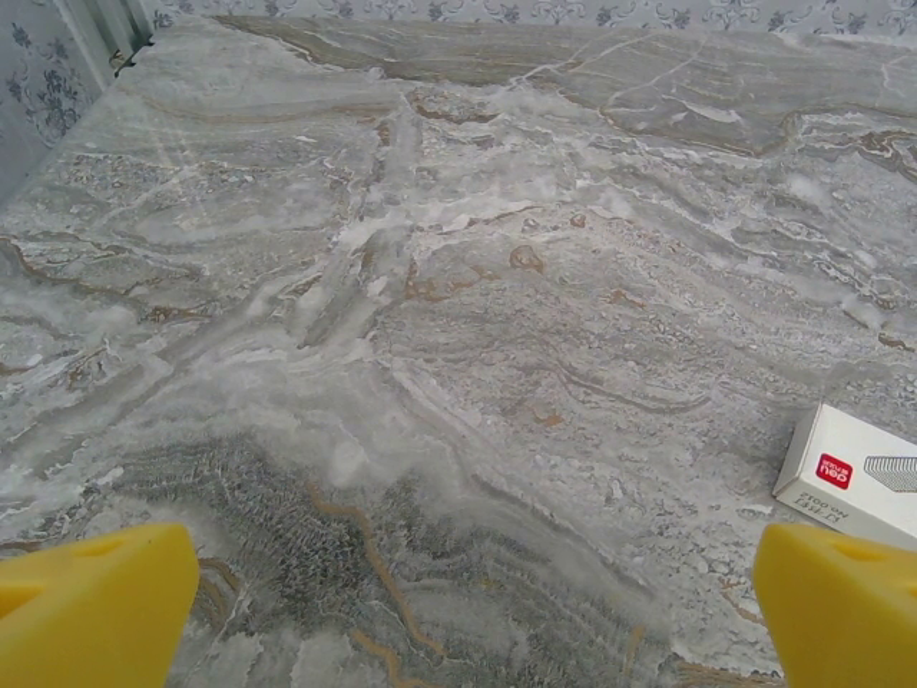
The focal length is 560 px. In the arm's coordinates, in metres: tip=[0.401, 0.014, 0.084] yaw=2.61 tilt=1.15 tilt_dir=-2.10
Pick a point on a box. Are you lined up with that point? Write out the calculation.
Box: at (848, 473)
Where the gripper would land, going straight down: (472, 648)
Gap right in the image ≈ 0.106 m
Gap up in the image ≈ 0.041 m
Image right, in the arm's axes = (cos(yaw), sin(yaw)) = (cos(2.61), sin(2.61)) = (-0.862, 0.507)
Image up, in the arm's axes = (-sin(yaw), cos(yaw)) = (-0.507, -0.862)
Move = gap right · image right + gap up · image up = 0.106 · (-0.862, 0.507) + 0.041 · (-0.507, -0.862) = (-0.112, 0.018) m
Target = tip + move = (0.401, 0.014) + (-0.112, 0.018) = (0.289, 0.032) m
Distance to move = √((-0.112)² + 0.018²) = 0.113 m
Lined up (within 0.02 m)? 0.113 ≥ 0.02, so no
